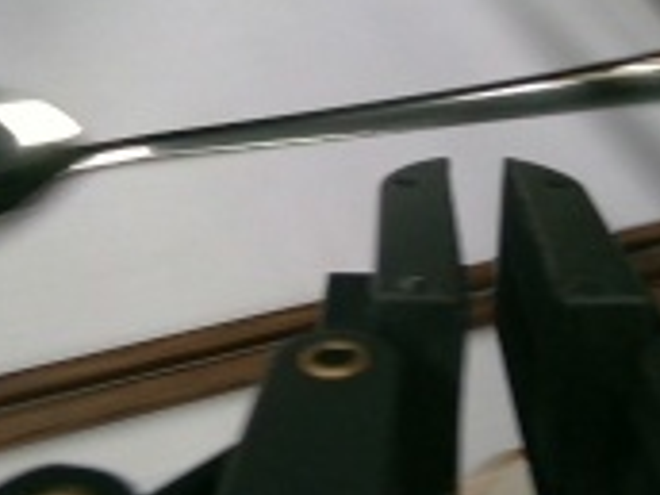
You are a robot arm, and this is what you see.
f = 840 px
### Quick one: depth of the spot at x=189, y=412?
Looks like 0.153 metres.

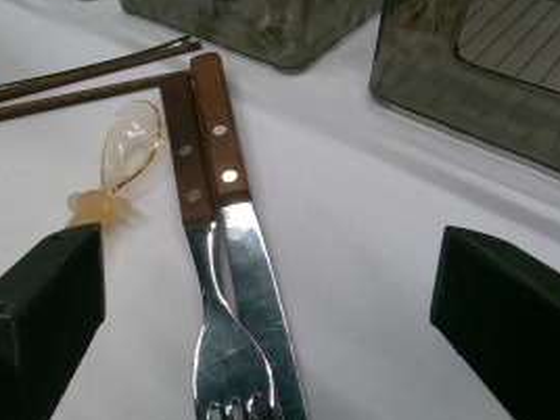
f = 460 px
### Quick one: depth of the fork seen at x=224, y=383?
Looks like 0.132 metres.

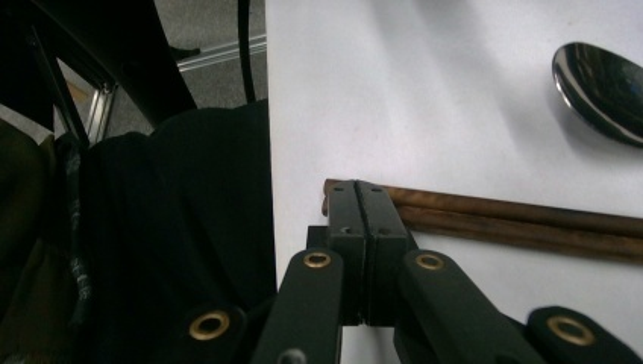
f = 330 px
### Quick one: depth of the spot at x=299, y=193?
Looks like 0.106 metres.

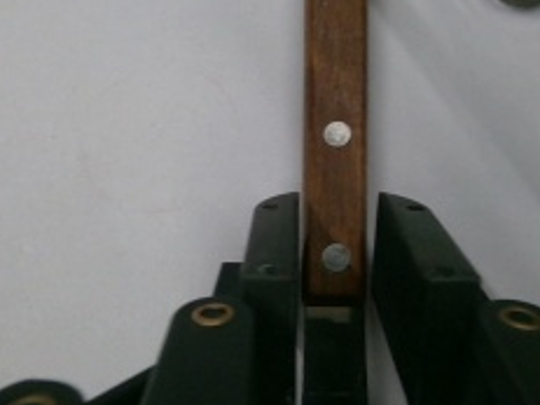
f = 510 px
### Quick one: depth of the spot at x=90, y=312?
Looks like 0.112 metres.

